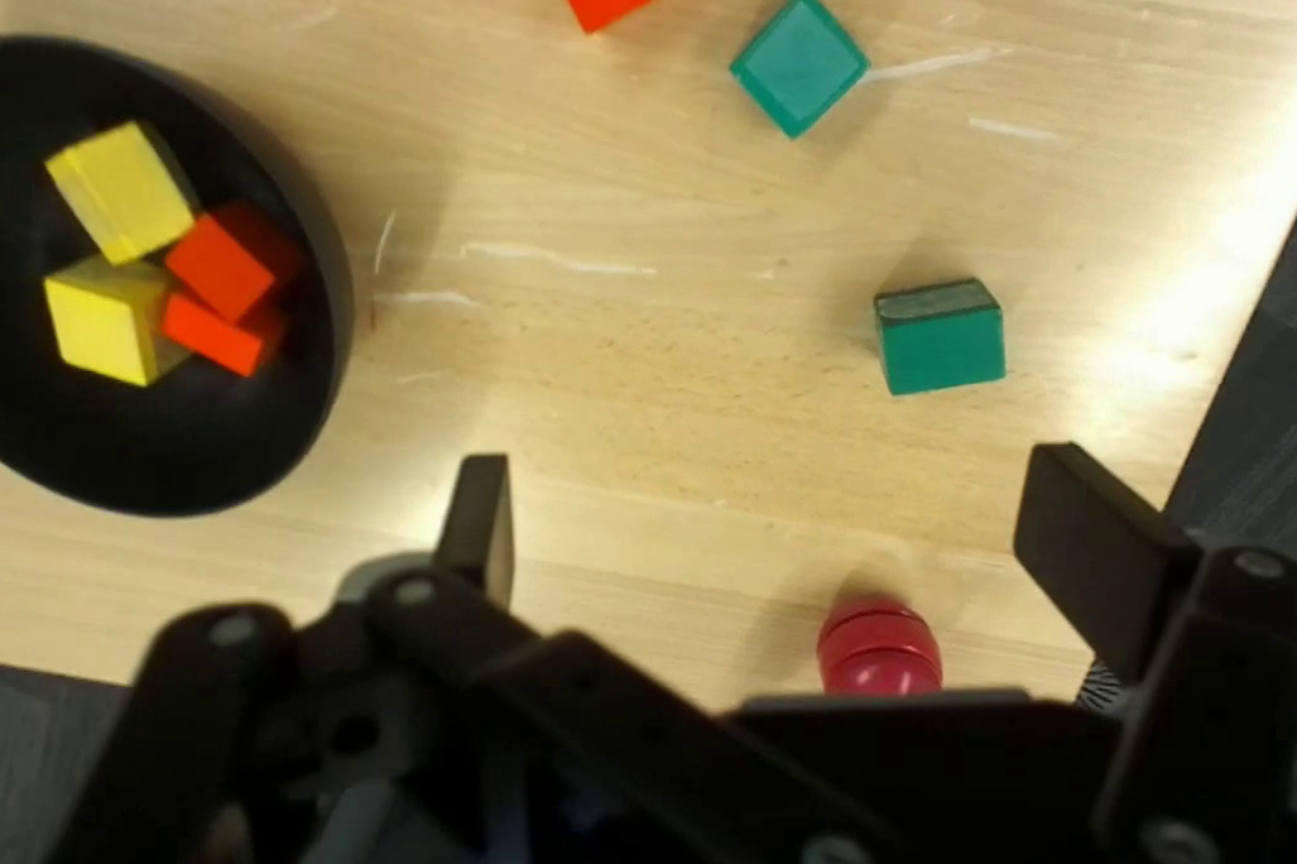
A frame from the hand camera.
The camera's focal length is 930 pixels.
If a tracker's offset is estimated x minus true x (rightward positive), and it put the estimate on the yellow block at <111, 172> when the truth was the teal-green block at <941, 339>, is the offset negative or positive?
Negative
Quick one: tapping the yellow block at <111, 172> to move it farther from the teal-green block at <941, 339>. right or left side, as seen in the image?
Right
